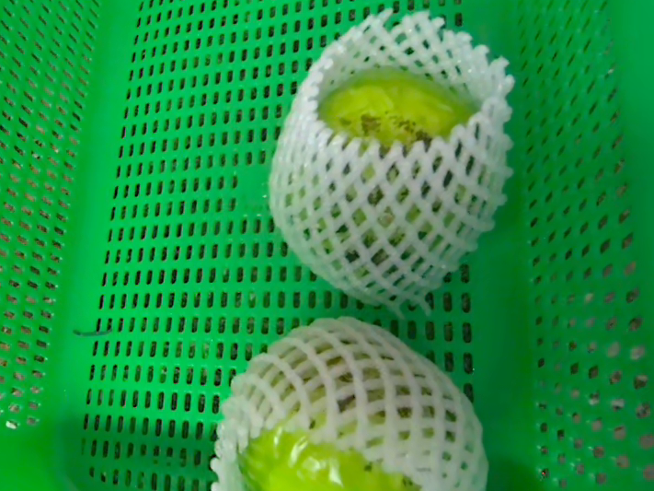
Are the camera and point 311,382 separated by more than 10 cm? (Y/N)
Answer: Y
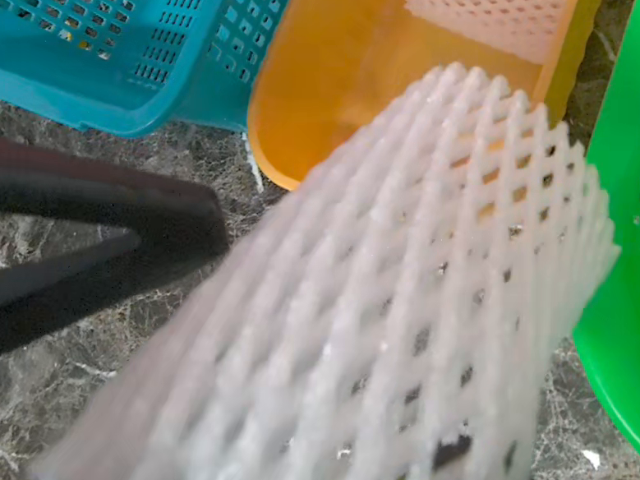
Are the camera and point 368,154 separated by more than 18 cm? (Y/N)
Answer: N
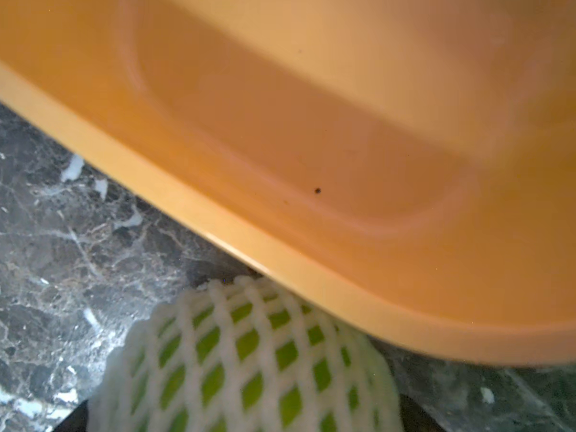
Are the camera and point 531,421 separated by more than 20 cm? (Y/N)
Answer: N
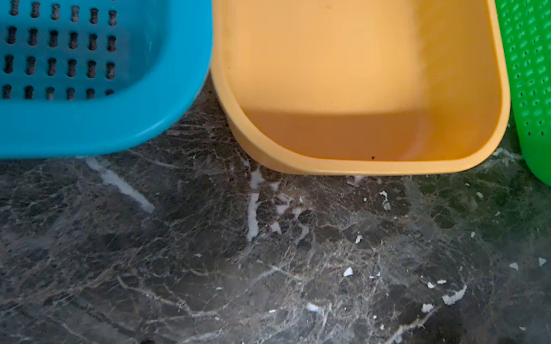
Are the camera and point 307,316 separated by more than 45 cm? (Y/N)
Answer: N
